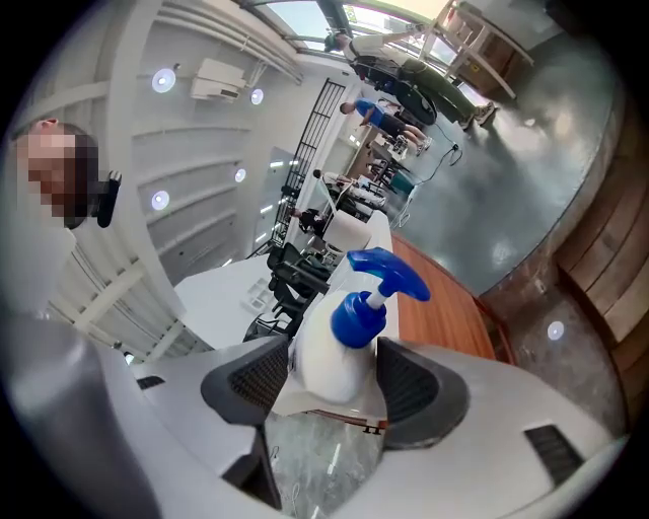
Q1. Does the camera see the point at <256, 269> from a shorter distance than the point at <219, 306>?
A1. no

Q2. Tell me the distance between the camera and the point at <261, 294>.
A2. roughly 3.95 m

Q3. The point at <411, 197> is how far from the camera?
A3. roughly 1.72 m

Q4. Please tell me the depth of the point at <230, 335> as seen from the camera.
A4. roughly 2.69 m

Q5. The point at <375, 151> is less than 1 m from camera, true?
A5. no

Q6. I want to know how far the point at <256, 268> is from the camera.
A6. roughly 4.48 m

